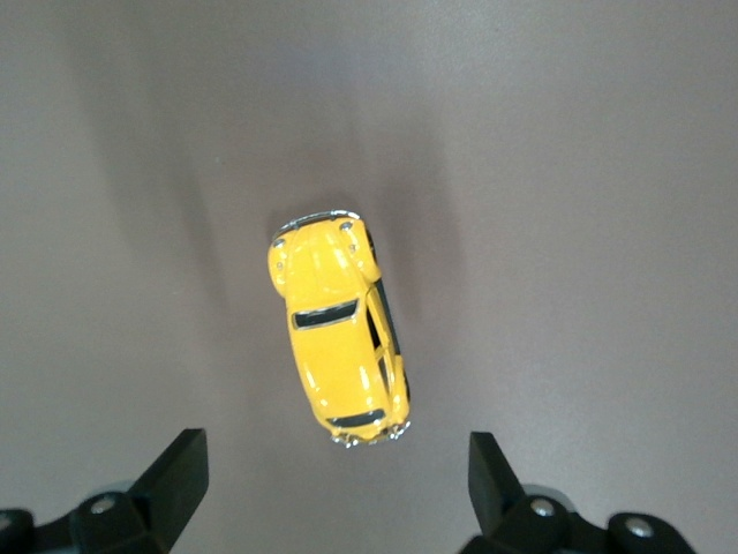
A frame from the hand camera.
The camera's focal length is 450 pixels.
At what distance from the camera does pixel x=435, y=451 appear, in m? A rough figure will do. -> Its depth is about 0.23 m.
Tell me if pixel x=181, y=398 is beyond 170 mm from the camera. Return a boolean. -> True
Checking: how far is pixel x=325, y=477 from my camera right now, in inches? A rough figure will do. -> Depth: 9 in.
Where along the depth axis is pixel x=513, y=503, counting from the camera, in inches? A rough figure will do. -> About 4 in from the camera.
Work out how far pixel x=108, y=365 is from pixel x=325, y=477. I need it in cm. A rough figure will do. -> About 13 cm.
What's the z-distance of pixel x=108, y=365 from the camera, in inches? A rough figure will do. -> Maybe 9 in.
